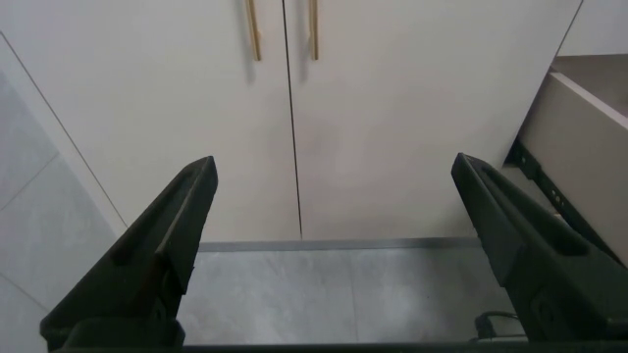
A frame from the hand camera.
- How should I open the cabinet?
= Grip a vertical handle and pull the door gently outward, keeping its swing path clear.
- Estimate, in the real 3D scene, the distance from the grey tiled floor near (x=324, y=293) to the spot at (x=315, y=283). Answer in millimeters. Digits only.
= 32
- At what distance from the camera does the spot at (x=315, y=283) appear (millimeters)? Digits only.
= 746
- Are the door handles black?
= No, they're gold-coloured.
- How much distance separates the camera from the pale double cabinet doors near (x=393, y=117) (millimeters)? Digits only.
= 512
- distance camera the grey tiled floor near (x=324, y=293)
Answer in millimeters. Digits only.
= 728
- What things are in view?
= Pale cabinet doors, gold handles, grey tiled floor, an open drawer, black gripper fingers.
